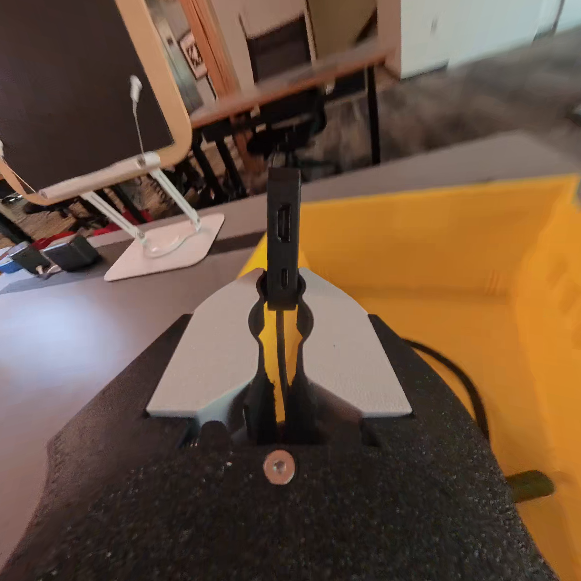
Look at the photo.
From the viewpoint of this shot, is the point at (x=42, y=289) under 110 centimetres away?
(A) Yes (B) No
A

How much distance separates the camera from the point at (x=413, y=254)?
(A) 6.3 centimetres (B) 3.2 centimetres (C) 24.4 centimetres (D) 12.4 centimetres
C

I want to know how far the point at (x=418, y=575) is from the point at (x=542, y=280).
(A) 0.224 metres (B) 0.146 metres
A

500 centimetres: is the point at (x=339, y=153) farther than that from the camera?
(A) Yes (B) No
B

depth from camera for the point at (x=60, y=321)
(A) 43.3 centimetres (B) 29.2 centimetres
A

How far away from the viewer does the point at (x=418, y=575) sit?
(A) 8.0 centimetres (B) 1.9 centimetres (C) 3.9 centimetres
C

